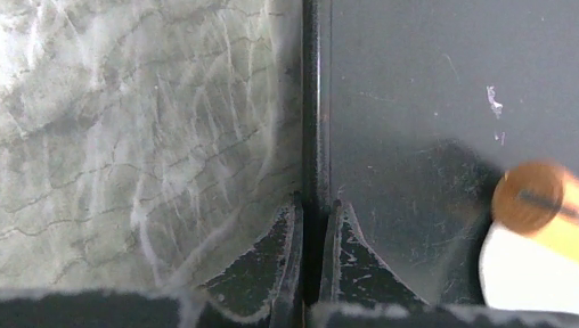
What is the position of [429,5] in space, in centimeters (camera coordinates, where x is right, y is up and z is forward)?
(4.8, 5.4, 16.3)

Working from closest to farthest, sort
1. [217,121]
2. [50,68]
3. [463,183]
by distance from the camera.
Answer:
[50,68]
[217,121]
[463,183]

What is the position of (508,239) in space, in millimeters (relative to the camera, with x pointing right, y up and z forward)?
(94, -33, 202)

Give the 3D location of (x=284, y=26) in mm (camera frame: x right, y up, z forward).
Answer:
(-1, 40, 142)

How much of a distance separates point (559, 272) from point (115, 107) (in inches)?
8.24

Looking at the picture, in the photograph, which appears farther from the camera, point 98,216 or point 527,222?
point 527,222

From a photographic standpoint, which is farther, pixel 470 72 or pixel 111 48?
pixel 470 72

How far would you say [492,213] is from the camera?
0.629 feet

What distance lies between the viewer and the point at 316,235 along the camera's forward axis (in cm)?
10.9

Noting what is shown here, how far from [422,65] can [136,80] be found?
94mm

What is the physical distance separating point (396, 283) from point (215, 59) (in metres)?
0.08

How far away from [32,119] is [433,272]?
0.484 feet

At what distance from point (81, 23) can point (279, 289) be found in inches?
3.16

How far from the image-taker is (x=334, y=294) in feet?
0.26

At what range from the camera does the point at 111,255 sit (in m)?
0.14

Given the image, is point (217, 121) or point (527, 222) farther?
point (527, 222)

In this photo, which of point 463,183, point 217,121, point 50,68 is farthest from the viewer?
point 463,183

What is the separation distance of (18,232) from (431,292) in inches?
5.68

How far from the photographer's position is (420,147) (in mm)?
175

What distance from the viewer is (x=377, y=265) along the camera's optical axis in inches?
3.60

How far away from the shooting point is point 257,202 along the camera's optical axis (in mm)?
151

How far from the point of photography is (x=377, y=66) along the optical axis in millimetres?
158

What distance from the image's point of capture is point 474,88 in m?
0.18
